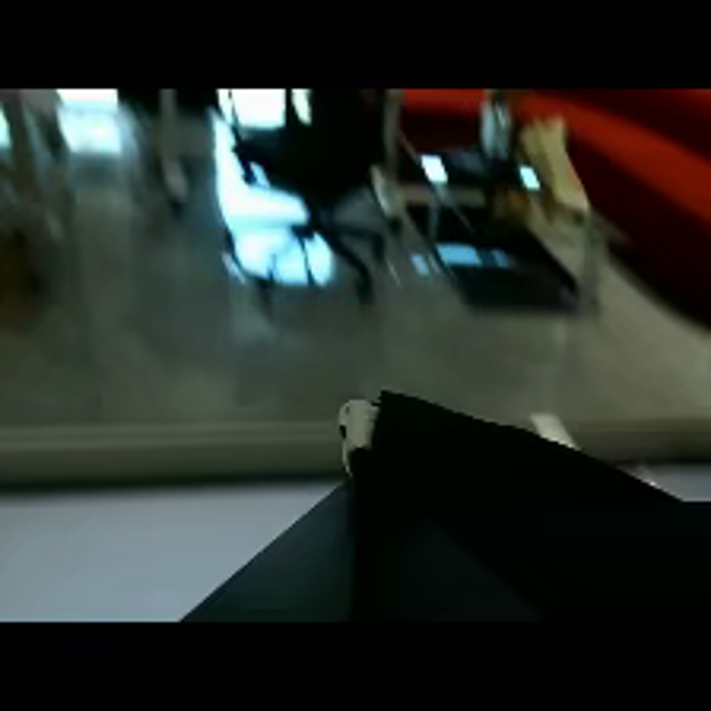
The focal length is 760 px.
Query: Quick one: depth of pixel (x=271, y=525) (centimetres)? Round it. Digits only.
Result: 80
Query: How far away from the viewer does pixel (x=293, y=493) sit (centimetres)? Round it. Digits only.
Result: 84
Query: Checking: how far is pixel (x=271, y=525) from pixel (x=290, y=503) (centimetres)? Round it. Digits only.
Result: 4
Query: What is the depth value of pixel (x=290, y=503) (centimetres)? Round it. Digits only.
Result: 83
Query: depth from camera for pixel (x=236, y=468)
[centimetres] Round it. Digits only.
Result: 86
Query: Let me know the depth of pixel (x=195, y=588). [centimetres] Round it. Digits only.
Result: 72
